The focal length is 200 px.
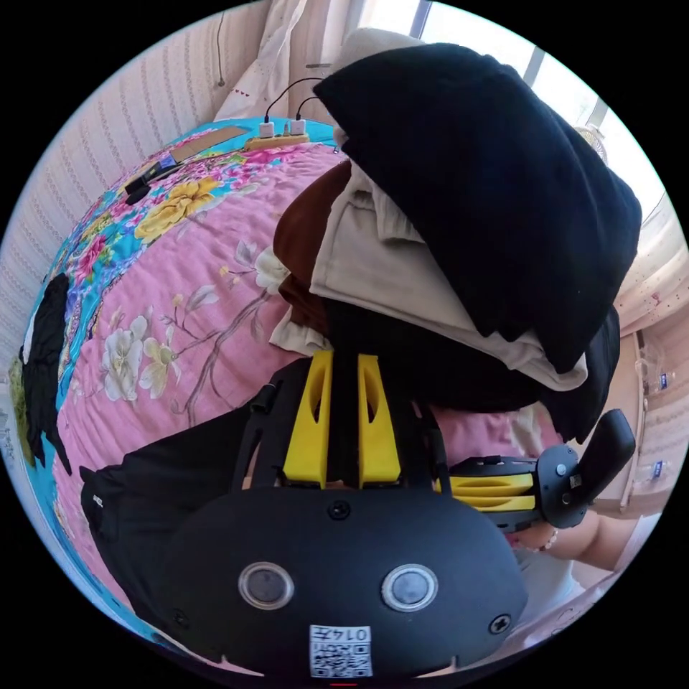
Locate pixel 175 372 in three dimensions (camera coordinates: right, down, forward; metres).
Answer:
(-0.193, 0.024, 0.178)

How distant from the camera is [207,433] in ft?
0.554

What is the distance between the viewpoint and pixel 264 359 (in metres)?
0.199

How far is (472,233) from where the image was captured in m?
0.073

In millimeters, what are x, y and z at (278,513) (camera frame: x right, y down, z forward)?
(-19, 45, 43)

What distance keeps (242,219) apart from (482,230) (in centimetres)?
33.9

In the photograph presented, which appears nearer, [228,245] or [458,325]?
[458,325]

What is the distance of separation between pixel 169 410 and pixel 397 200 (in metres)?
0.280

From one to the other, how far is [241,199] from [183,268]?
179 millimetres

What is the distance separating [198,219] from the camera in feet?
0.864

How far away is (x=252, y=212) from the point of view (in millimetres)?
267

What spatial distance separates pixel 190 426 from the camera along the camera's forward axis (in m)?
0.169

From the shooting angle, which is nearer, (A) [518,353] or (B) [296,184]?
(A) [518,353]

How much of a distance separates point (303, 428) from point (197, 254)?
0.315 metres

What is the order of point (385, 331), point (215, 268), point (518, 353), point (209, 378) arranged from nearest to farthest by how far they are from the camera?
point (518, 353)
point (385, 331)
point (209, 378)
point (215, 268)

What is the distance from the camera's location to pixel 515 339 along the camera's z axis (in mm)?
95

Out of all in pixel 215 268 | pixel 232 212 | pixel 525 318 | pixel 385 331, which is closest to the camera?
pixel 525 318

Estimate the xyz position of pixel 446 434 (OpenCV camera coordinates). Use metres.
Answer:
(0.108, 0.090, 0.192)

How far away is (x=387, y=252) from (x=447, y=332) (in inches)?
2.54

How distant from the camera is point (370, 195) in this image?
11.3 centimetres

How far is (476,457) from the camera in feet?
0.558

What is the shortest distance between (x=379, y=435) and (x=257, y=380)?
157mm
